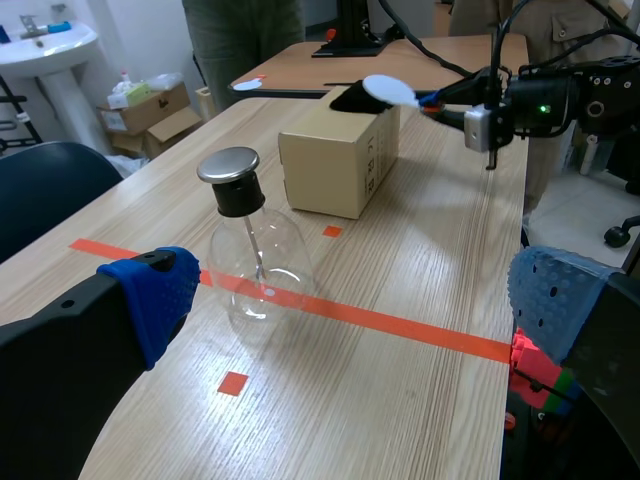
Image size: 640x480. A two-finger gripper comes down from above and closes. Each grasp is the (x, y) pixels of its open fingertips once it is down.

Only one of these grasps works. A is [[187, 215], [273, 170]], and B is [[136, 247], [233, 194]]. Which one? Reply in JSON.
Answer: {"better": "A", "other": "finger_hits_object"}

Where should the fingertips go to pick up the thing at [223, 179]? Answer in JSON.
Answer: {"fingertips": [[194, 209], [280, 187]]}

